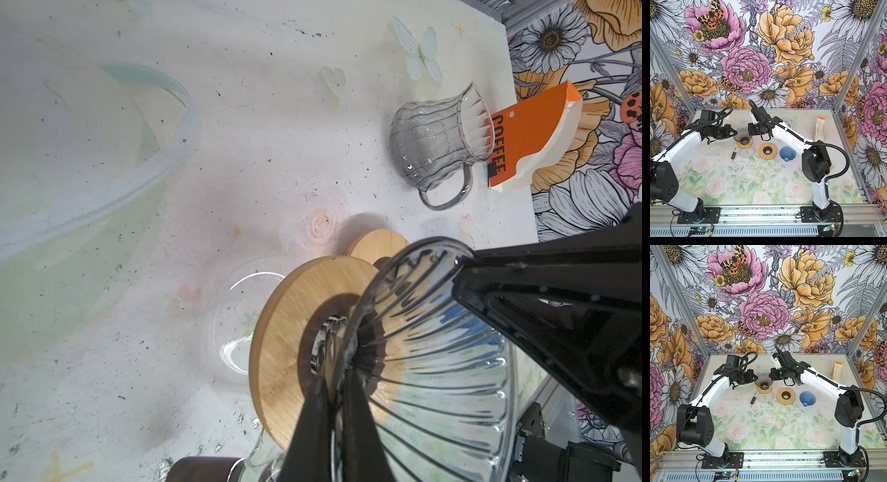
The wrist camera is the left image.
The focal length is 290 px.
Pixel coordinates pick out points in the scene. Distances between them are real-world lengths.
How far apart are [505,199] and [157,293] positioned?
59.1 centimetres

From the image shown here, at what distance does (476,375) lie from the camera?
0.15 metres

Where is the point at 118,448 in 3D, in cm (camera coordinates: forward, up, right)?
(20.9, -12.8, -13.3)

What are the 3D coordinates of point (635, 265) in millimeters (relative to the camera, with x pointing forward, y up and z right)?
(98, -8, 111)

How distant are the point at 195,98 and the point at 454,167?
0.908 ft

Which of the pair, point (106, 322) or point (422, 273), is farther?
point (106, 322)

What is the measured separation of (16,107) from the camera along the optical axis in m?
0.19

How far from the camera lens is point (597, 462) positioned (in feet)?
1.33

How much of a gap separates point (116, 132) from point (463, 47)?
21.33 inches

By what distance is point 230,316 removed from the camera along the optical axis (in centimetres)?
25.2

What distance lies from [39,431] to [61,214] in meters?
0.12

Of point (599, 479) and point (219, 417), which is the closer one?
point (219, 417)

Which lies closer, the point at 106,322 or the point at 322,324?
the point at 322,324

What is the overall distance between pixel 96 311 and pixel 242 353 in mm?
107

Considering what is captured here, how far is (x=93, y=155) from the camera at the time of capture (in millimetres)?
206

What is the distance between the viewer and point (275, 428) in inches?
5.47

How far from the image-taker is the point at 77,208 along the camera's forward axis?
7.89 inches

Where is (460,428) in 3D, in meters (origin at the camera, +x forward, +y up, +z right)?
(0.142, -0.084, 0.067)

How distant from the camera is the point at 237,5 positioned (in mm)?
265

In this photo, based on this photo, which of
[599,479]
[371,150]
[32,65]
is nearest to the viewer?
[32,65]

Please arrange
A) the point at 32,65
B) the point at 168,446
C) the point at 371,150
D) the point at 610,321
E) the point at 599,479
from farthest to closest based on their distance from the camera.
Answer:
the point at 599,479 > the point at 371,150 > the point at 168,446 > the point at 32,65 > the point at 610,321

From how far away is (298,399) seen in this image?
14.6cm

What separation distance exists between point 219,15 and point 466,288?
28.8cm
